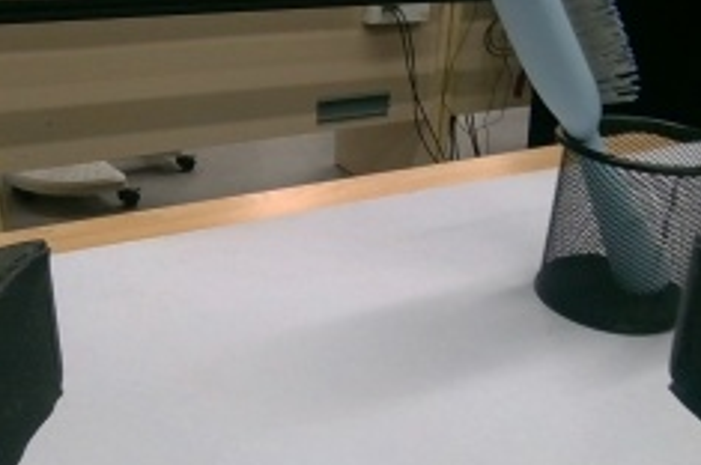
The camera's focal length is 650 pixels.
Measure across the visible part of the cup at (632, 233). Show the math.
Physical span ~ 12.6 cm
Opposite edges: (613, 332), (655, 121)
Span in the image = sqrt((655 - 613)**2 + (332 - 121)**2) = 215 px
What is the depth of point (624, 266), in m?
0.33
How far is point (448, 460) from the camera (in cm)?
26.6
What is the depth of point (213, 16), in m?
1.44
